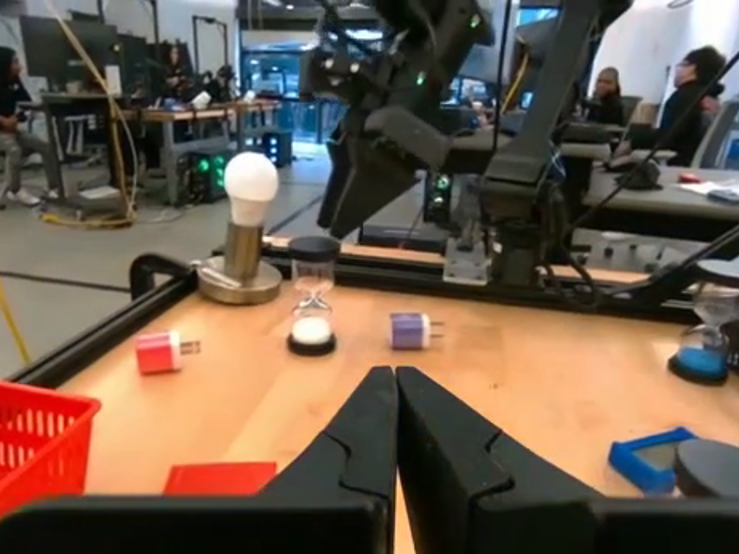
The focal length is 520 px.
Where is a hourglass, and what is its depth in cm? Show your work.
Pixel: (727, 282)
Opposite edges: (692, 381), (732, 263)
Size in pixels = sqrt((732 - 692)^2 + (381 - 263)^2) = 125 px
True size: about 10.2 cm
Distance from the camera = focal length * true size / size in pixels = 520 * 10.2 / 125 = 42.4 cm
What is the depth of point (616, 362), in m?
0.463
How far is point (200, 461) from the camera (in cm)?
32.3
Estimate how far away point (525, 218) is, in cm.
57.3
